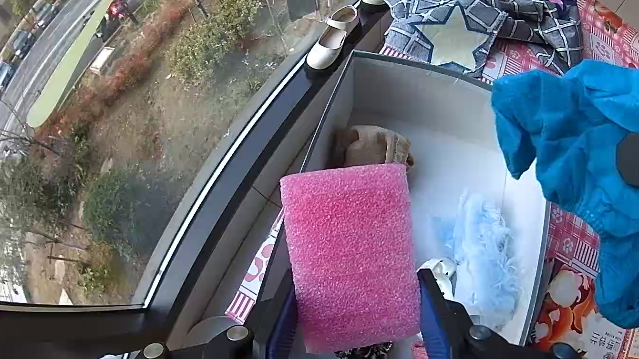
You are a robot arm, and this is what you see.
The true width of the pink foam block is 4.4 centimeters.
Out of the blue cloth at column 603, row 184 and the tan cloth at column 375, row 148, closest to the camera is the blue cloth.
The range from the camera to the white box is 28.6 centimeters.
